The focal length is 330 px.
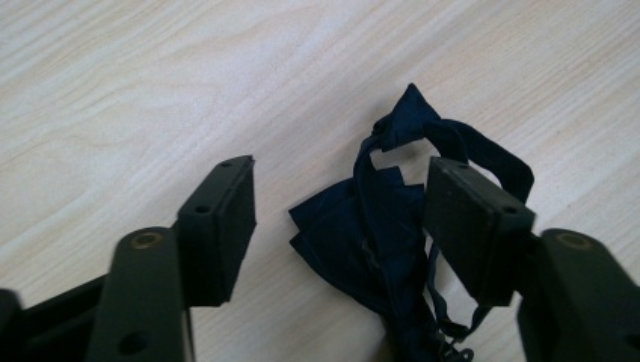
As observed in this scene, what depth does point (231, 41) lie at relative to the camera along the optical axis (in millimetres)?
142

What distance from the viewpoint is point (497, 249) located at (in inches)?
2.83

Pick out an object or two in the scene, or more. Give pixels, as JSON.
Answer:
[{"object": "dark blue bow tie", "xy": [378, 249]}]

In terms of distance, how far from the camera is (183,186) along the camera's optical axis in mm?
136

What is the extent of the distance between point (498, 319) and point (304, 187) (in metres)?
0.096

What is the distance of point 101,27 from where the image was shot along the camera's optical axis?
143 millimetres

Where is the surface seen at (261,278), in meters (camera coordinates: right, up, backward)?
(-0.024, -0.039, -0.133)

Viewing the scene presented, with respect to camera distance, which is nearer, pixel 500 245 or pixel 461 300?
pixel 500 245

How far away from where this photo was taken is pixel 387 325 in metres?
0.131

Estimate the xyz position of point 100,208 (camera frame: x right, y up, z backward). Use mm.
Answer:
(-92, -12, -136)

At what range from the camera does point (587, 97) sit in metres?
0.140

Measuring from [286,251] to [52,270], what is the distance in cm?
9.6

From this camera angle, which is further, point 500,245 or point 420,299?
point 420,299

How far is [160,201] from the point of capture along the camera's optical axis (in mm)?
136

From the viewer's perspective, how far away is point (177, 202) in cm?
13.6

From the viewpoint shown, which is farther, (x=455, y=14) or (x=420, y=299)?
(x=455, y=14)

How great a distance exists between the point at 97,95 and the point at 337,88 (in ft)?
0.339

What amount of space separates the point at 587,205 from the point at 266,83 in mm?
145
